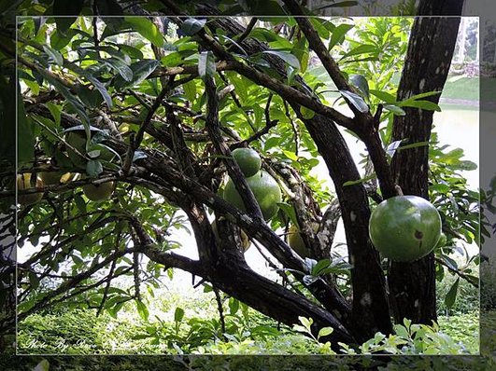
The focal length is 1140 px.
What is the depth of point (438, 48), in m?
3.13
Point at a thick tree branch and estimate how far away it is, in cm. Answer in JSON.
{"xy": [227, 151], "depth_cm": 309.7}
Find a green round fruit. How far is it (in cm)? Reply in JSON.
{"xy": [404, 227], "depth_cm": 287.5}
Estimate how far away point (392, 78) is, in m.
3.08
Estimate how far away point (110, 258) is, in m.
3.06
